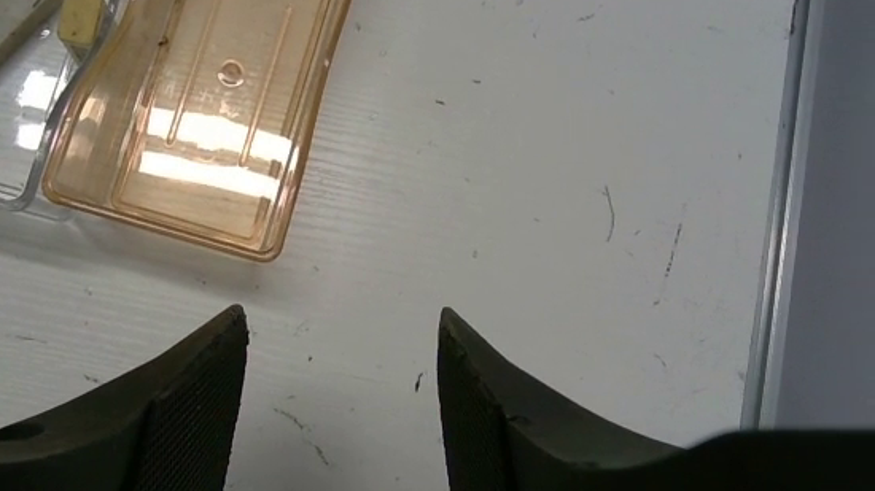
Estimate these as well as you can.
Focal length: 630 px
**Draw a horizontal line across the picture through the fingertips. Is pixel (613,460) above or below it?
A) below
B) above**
A)

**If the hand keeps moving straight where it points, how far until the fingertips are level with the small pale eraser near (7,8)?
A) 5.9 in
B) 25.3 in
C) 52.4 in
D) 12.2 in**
A)

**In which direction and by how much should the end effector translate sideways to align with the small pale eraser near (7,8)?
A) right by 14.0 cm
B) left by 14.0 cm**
B)

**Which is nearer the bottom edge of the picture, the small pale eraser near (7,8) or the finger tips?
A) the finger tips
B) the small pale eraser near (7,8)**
A)

